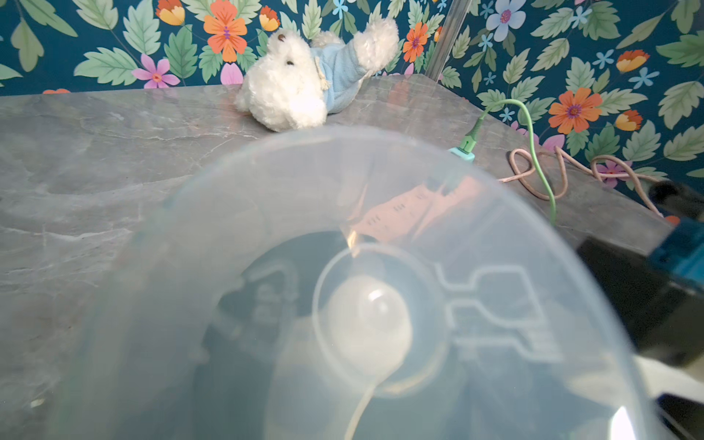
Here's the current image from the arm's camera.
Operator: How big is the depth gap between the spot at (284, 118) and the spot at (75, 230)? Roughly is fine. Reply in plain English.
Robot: Something like 5in.
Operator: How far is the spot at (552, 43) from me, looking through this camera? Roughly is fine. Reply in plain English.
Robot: 21in or so.
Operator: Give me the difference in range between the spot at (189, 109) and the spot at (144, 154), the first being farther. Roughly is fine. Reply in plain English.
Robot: The spot at (189, 109) is farther by 3in.
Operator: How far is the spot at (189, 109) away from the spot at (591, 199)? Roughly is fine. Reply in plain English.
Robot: Close to 27in.
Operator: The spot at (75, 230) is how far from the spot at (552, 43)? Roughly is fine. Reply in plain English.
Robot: About 33in, straight-line.
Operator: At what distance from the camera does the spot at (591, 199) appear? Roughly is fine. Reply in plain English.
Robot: Somewhere near 17in.
